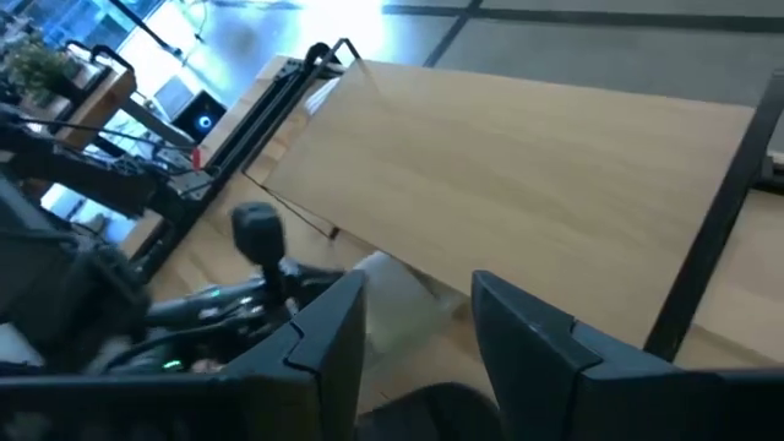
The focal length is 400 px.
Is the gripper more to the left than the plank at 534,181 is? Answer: yep
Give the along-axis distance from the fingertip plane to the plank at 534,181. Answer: About 18.9cm along the axis.
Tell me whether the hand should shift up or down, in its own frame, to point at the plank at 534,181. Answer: It's down.
